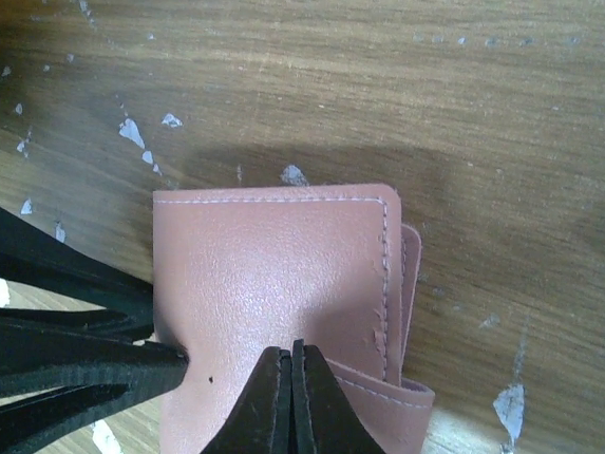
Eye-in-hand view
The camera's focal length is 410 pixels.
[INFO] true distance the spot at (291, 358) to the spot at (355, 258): 26mm
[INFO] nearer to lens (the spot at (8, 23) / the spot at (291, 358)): The spot at (291, 358)
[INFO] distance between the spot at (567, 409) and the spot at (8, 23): 237mm
